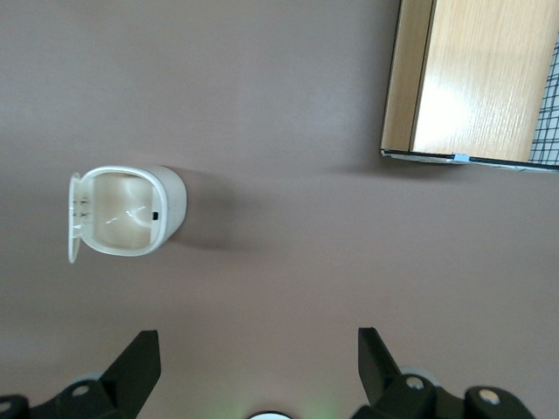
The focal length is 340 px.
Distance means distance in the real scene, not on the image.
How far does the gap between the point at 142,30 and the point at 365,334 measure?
0.60 meters

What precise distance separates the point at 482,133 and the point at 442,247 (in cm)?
25.6

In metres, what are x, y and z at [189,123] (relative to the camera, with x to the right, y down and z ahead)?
(-0.163, -0.150, 0.581)

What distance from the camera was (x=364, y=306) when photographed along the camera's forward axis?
64.4cm

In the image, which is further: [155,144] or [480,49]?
[155,144]

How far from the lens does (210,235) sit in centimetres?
61.8

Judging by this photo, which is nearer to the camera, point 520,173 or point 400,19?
point 400,19

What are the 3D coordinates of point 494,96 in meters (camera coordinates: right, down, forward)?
(0.269, -0.145, 0.425)

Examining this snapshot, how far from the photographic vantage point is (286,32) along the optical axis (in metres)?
0.55

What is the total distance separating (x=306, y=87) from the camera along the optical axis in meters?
0.57

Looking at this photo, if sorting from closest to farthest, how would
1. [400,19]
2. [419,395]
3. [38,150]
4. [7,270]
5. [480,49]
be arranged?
[419,395] → [480,49] → [400,19] → [38,150] → [7,270]

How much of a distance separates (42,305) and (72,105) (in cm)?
38.8

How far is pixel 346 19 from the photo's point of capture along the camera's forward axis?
1.804 feet

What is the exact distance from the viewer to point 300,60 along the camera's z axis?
0.56 meters

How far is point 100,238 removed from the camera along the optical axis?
49.5 centimetres

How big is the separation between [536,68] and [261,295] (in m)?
0.54

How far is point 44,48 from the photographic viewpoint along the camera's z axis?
55.8cm

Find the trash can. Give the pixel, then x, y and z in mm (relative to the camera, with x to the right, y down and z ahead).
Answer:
[131,211], at (-265, 3, 586)
